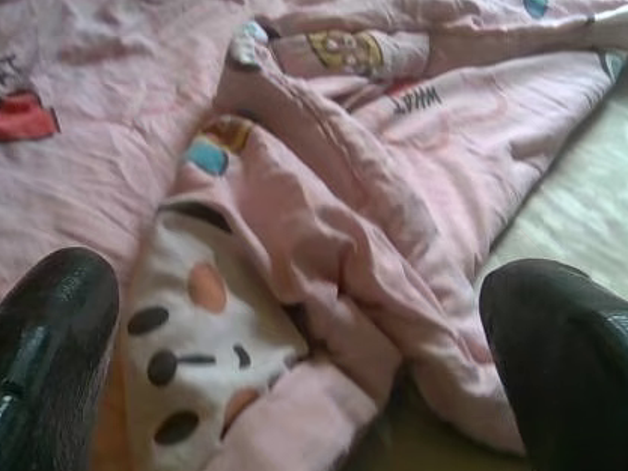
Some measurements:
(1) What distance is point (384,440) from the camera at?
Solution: 0.367 m.
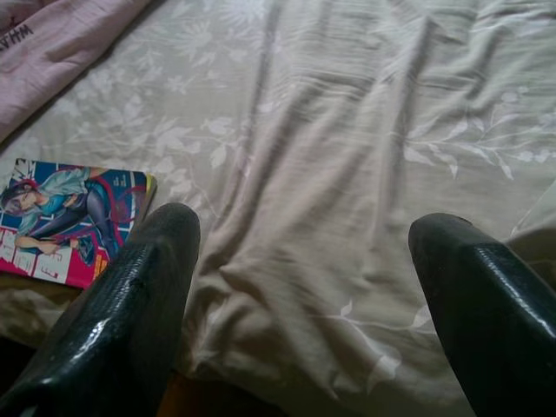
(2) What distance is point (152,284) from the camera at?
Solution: 0.065 m.
